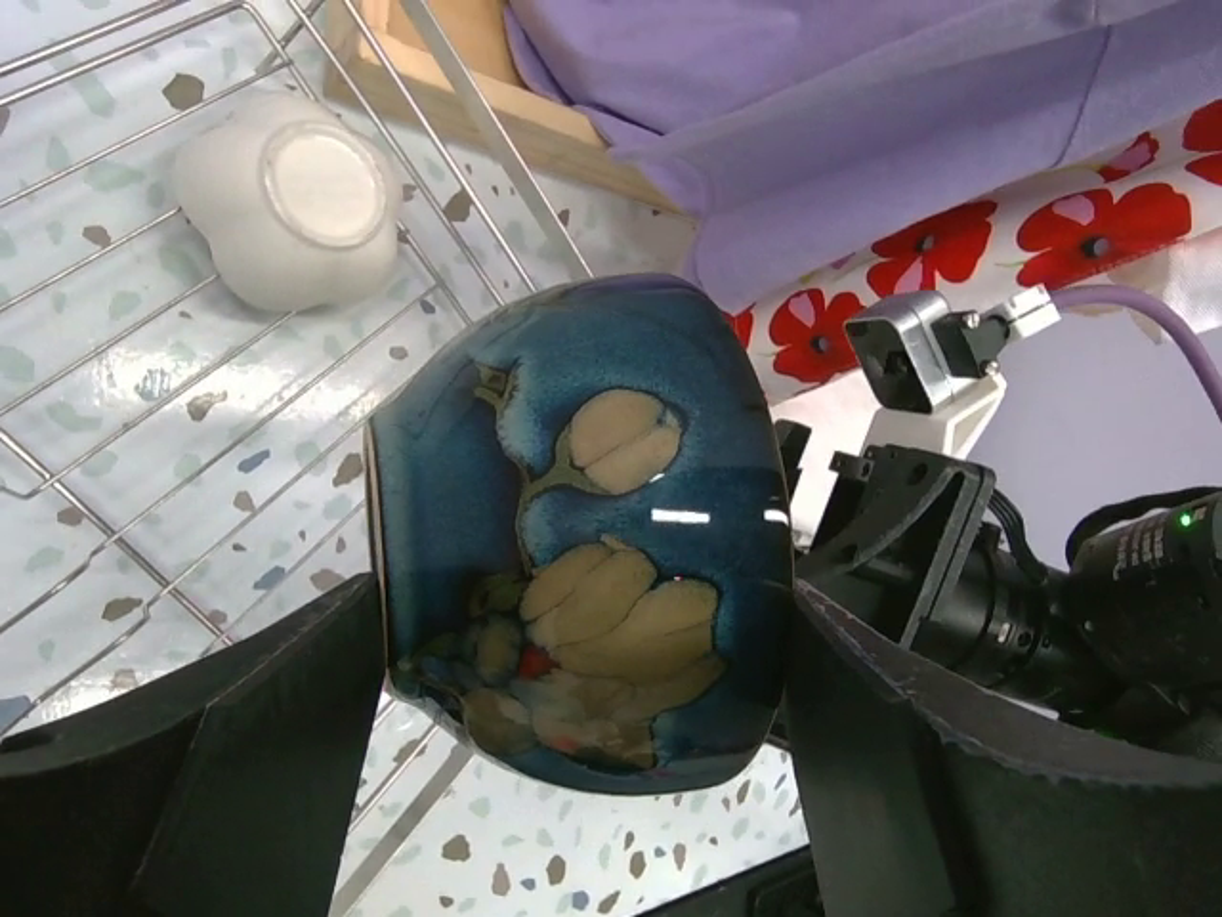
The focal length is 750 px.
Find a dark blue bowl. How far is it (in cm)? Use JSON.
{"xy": [583, 558], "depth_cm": 12.0}
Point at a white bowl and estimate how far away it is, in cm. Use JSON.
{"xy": [291, 195], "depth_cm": 30.4}
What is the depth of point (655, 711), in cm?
12.2
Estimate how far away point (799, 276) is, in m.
0.358
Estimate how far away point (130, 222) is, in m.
0.323
